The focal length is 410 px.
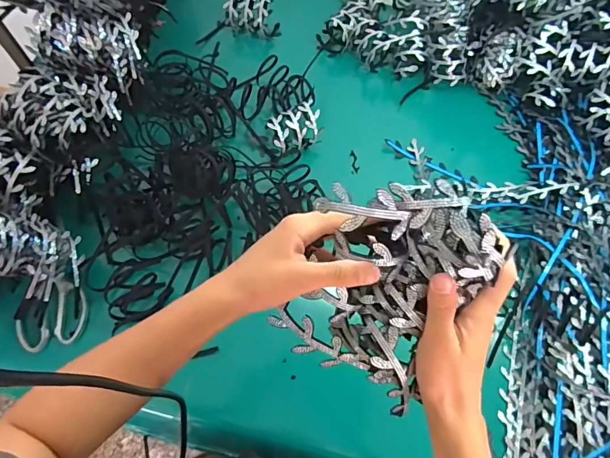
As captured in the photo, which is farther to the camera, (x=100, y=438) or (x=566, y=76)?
(x=566, y=76)

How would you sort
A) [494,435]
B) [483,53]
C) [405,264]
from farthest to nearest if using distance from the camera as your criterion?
[483,53]
[494,435]
[405,264]

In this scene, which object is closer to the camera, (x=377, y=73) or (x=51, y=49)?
(x=51, y=49)

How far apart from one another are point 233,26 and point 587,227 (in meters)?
0.74

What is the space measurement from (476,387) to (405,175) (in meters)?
0.47

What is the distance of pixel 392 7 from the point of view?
0.86 m

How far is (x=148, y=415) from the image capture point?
1.854 feet

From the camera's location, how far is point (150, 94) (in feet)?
2.42

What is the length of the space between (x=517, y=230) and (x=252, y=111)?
50.5cm

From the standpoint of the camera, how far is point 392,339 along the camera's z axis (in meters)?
0.30

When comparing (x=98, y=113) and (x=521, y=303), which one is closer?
(x=521, y=303)

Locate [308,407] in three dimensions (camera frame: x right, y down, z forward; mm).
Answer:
(6, 334, 763)

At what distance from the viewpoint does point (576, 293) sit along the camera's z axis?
1.914ft

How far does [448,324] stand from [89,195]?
23.27 inches

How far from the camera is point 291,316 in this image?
30.7 centimetres

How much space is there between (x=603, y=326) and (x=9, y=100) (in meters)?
0.89

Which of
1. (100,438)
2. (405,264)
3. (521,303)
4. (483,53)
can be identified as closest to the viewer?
(405,264)

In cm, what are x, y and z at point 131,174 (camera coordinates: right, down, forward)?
(-27.7, -8.7, 65.1)

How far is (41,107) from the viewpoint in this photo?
577 mm

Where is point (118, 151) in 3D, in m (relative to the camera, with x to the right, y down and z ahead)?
(-0.314, -0.131, 0.687)

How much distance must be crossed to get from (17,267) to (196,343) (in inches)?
14.11

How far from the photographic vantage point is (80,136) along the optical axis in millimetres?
645

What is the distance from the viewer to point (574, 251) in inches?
24.20
